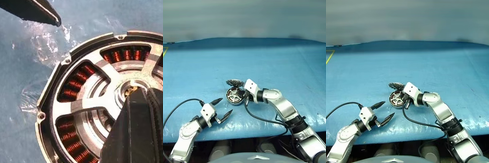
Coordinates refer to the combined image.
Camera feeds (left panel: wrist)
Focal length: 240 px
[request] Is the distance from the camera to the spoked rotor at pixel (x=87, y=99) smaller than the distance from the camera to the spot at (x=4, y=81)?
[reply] yes
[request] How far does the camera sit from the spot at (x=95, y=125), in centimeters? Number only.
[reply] 11.7
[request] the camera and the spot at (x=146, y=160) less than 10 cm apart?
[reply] yes
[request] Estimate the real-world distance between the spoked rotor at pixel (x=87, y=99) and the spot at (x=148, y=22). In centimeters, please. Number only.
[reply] 9.8
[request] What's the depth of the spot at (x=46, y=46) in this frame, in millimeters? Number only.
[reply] 184
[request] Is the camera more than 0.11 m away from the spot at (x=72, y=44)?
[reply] yes
